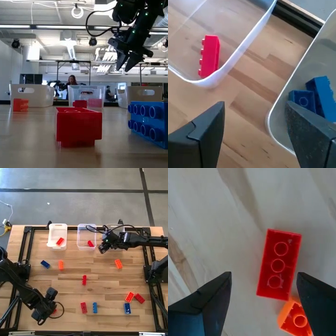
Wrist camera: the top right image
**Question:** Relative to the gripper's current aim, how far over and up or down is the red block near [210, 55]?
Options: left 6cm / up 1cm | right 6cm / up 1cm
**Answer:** left 6cm / up 1cm

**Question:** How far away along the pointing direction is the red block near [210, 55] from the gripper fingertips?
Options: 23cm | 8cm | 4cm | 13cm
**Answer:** 13cm

